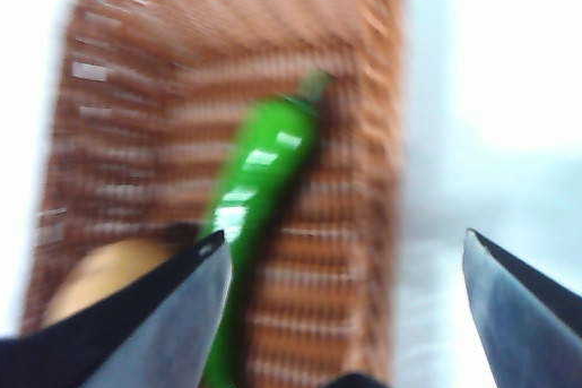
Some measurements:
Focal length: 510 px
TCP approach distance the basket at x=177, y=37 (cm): 16.7
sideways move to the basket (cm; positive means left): 9.2
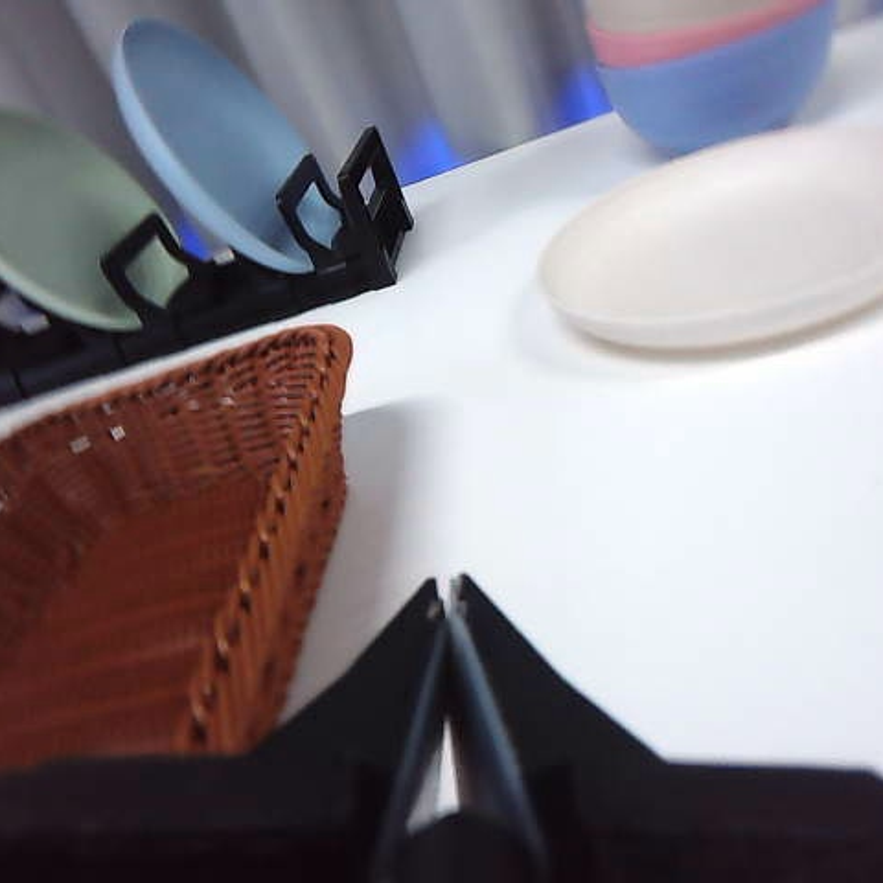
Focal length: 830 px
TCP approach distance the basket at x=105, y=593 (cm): 21.0
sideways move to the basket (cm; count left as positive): 15.4
